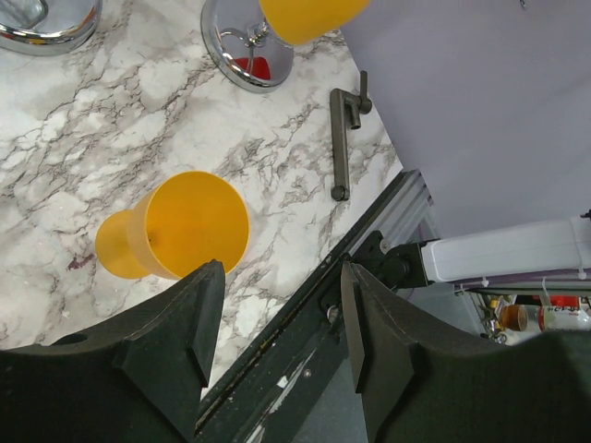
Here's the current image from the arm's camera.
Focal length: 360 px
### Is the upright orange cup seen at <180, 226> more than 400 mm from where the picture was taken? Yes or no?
no

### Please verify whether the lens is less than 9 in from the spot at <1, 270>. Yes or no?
no

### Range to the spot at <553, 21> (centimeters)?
50.9 cm

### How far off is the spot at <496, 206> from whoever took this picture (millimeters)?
721 mm

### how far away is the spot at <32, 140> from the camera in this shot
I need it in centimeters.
33.9 cm

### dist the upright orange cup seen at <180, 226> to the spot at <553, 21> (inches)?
22.9 in

